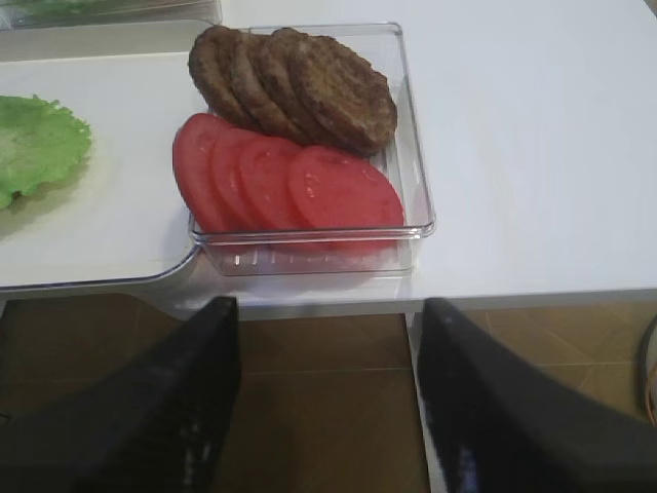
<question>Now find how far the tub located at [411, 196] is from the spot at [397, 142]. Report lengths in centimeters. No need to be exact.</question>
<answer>About 5 centimeters.</answer>
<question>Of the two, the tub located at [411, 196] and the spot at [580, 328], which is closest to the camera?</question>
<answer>The tub located at [411, 196].</answer>
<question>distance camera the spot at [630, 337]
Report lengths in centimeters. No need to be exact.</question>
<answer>About 115 centimeters.</answer>
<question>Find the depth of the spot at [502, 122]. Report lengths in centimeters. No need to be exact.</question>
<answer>About 38 centimeters.</answer>
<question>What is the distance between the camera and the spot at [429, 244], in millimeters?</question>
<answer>About 318 millimeters.</answer>
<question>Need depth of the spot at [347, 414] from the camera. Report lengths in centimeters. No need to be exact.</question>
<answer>About 108 centimeters.</answer>
